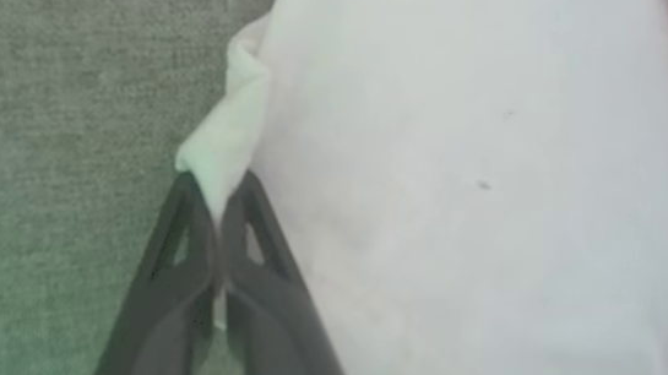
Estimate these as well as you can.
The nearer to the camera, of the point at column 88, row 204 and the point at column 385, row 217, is the point at column 88, row 204.
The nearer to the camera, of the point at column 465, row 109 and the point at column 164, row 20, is the point at column 164, row 20.
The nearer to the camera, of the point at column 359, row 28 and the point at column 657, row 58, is the point at column 359, row 28.
